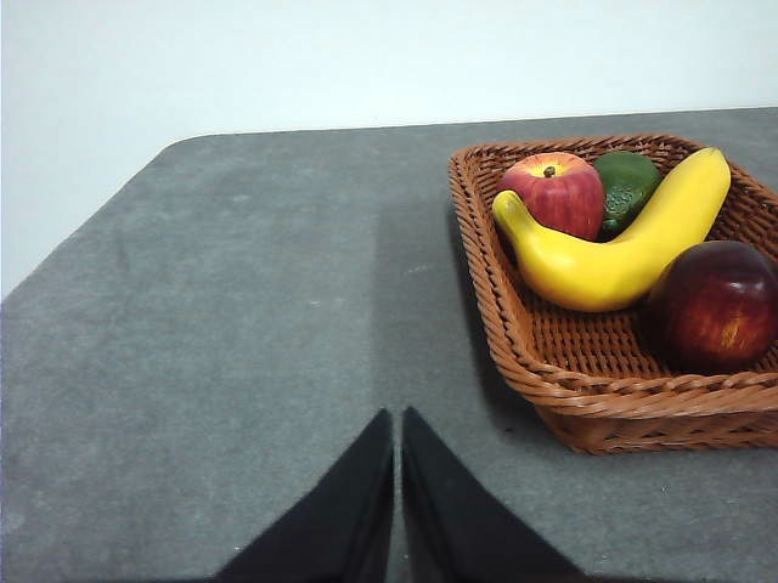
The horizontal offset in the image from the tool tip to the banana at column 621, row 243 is 127mm right.
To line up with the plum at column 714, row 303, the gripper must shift right.
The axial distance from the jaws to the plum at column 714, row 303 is 129mm.
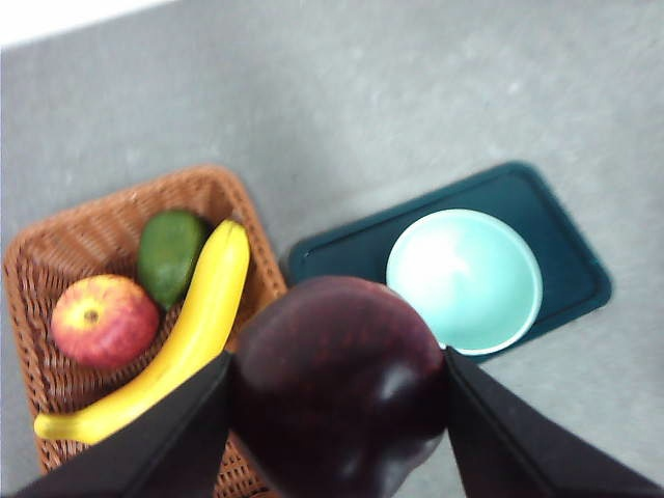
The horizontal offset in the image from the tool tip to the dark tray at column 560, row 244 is 210mm right.
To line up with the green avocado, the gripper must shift left.
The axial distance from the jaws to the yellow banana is 206mm.
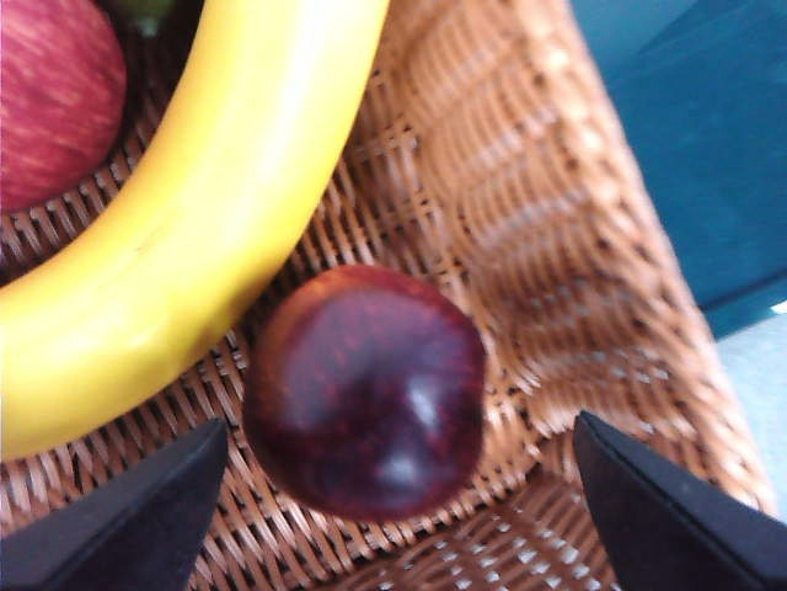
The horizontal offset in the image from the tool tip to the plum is 8mm left.
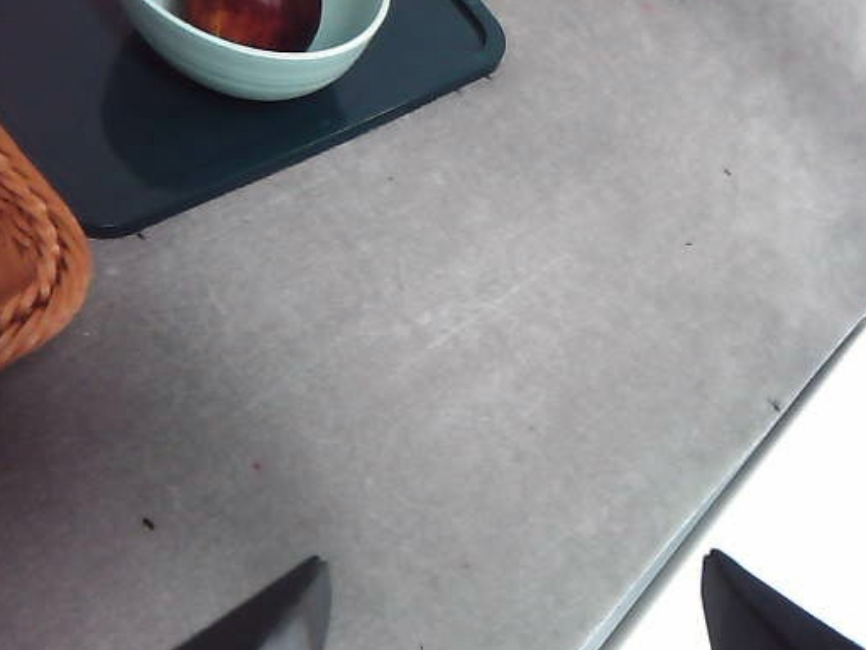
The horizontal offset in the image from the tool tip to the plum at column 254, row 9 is 114mm left.
